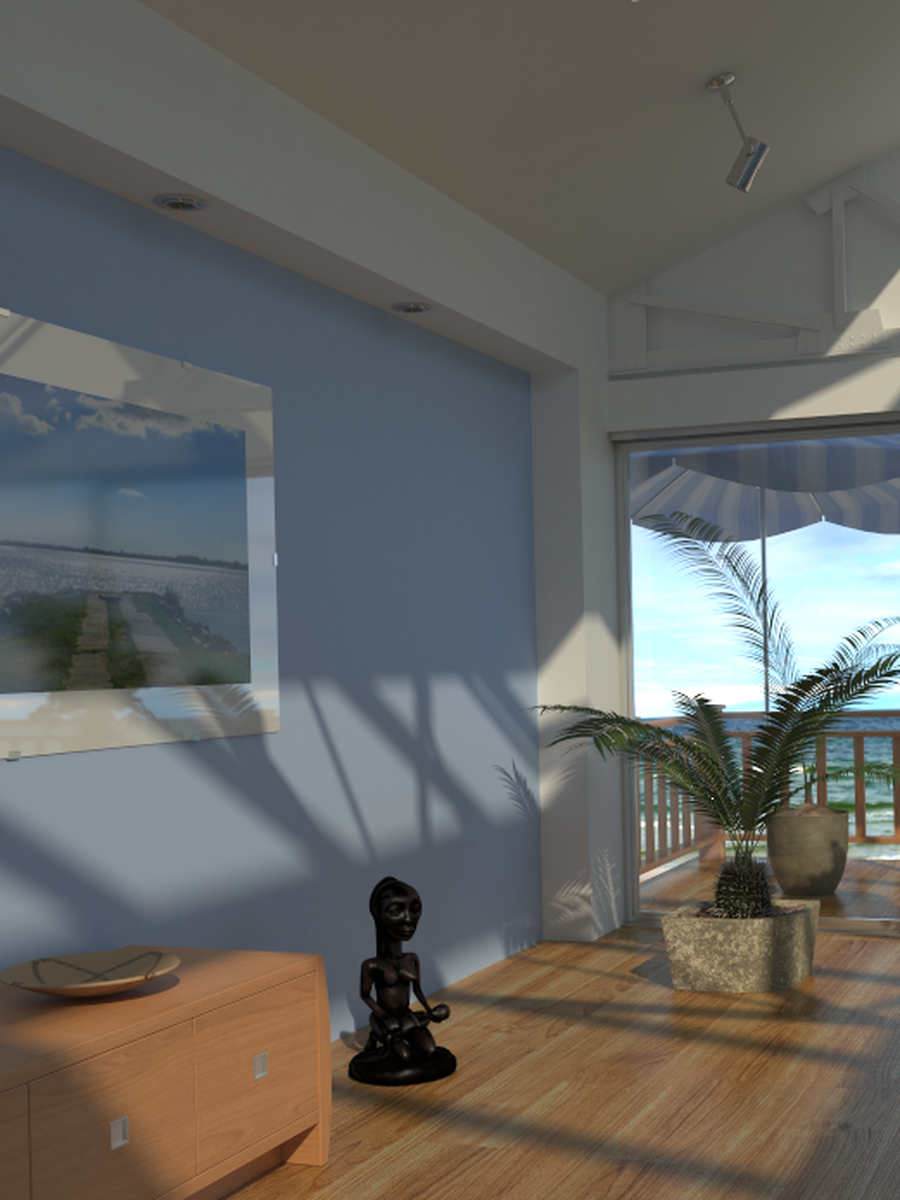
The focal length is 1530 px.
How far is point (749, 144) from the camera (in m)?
4.71
